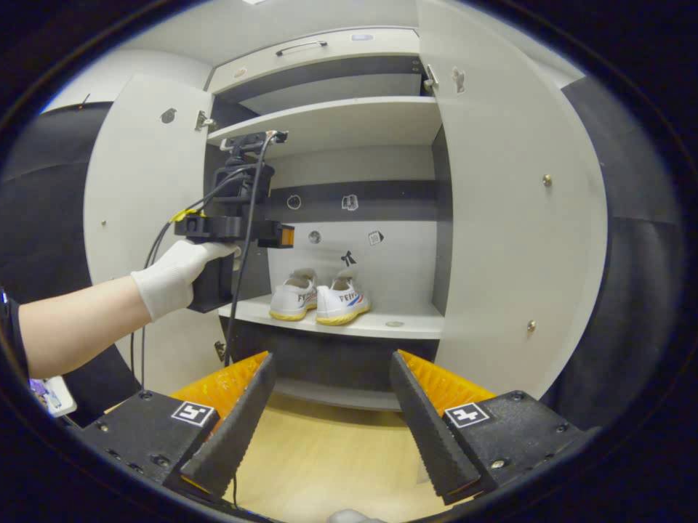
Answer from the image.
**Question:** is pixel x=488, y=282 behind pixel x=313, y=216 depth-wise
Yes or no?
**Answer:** No.

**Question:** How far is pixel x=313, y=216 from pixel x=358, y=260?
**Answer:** 7.4 inches.

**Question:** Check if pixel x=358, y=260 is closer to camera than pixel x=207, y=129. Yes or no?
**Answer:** No.

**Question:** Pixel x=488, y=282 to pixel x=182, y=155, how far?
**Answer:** 21.3 inches.

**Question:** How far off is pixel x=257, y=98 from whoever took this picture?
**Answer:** 17.1 inches.

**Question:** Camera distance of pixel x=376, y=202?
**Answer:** 22.8 inches.

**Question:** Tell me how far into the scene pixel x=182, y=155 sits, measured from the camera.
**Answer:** 12.5 inches.

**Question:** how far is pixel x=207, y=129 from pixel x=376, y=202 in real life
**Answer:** 18.3 inches.

